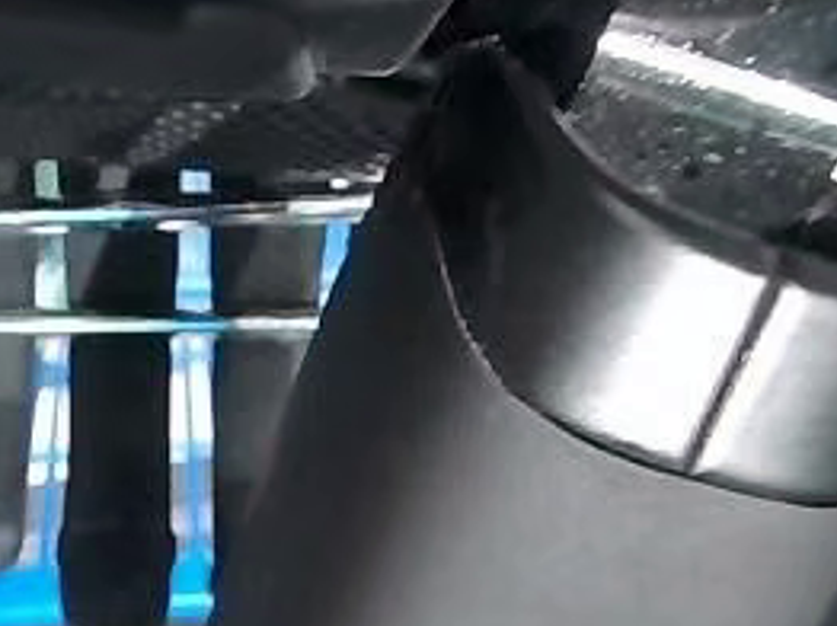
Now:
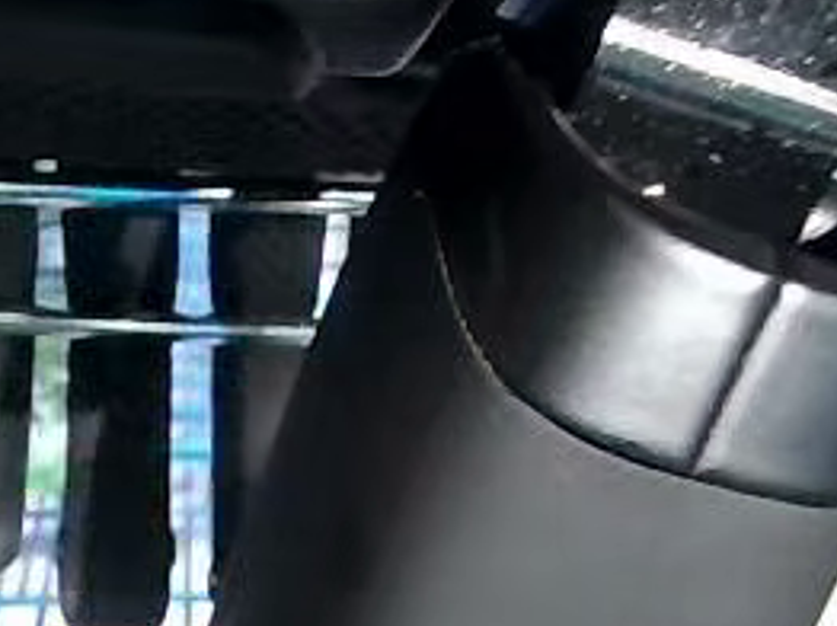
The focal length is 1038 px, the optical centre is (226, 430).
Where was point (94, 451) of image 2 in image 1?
moved
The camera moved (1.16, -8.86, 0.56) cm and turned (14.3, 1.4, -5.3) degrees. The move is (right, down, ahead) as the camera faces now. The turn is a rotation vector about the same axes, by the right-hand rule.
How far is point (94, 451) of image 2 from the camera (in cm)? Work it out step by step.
Match in image 1: it moved, so can't triangulate
Depth by eye: about 15.7 cm
